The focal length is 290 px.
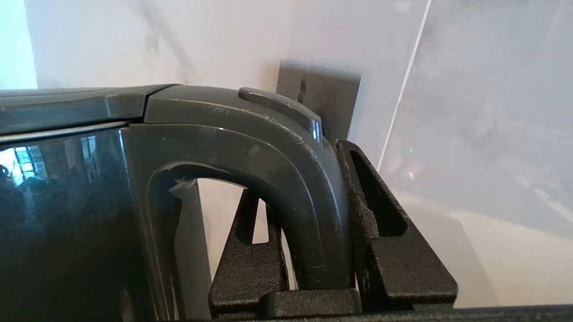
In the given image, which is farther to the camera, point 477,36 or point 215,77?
point 215,77

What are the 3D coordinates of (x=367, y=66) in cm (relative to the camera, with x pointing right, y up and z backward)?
(8.2, 9.6, -29.3)

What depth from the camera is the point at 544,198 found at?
277mm

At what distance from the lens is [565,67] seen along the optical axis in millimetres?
242

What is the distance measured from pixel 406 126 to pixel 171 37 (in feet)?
0.985

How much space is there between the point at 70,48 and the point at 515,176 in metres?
0.584

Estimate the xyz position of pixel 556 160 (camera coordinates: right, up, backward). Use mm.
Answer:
(253, 0, -264)

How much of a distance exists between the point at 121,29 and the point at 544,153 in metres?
0.503

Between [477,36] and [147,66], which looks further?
[147,66]

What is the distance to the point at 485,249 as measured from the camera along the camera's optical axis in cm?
30.9

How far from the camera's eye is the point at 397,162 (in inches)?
12.32

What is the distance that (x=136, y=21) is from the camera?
36.6cm

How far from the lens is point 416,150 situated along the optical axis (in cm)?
30.3

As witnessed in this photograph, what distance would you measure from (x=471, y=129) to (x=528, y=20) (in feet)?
0.328

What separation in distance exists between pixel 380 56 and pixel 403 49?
0.073 ft

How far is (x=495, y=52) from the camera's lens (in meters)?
0.255

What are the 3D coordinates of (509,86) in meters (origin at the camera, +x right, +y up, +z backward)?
(0.204, 0.068, -0.259)

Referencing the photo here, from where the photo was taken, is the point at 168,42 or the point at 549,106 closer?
the point at 549,106

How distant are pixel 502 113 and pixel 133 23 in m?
0.436

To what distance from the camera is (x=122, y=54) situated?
38.8 centimetres

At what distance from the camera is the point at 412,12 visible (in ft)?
0.874
